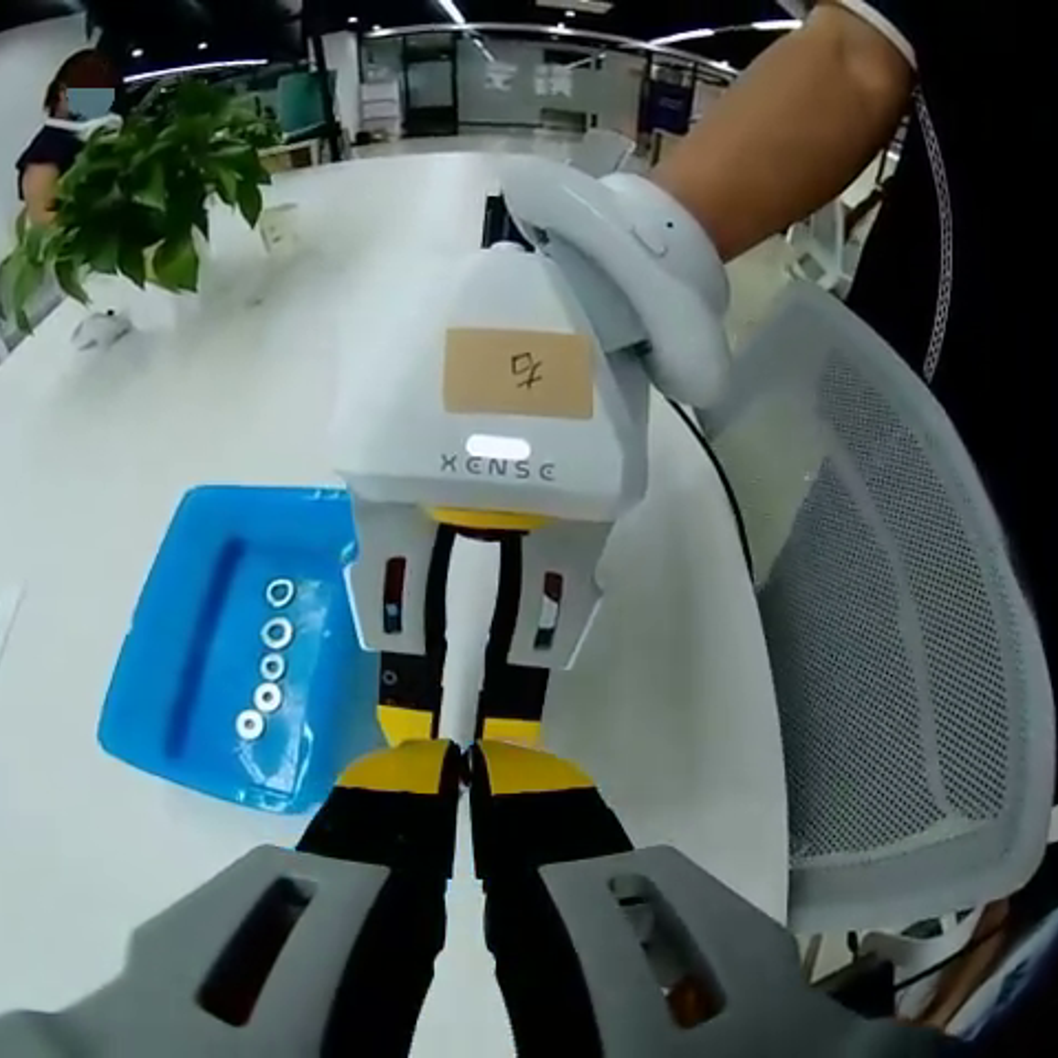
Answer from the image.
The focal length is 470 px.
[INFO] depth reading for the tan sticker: 7 cm
